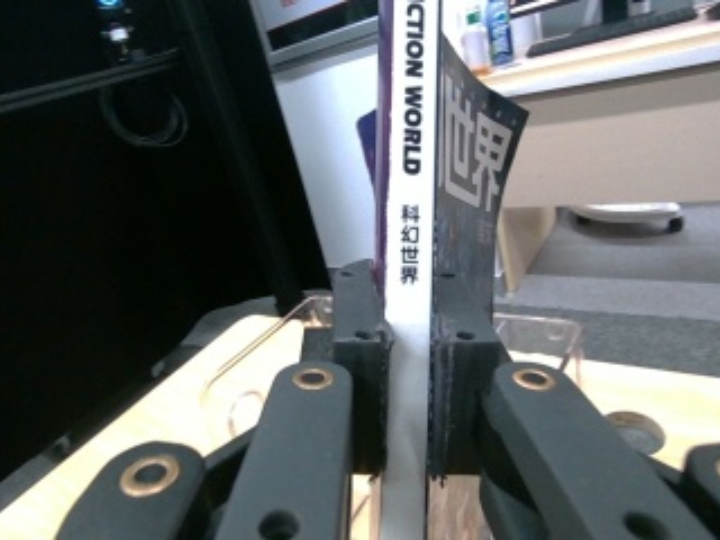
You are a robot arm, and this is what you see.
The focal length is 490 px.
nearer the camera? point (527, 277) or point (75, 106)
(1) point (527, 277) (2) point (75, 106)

(2) point (75, 106)

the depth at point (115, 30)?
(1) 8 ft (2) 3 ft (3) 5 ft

(3) 5 ft

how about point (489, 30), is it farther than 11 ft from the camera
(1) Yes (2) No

(2) No

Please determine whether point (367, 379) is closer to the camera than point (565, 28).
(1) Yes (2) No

(1) Yes

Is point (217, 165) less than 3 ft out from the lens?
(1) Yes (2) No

(2) No

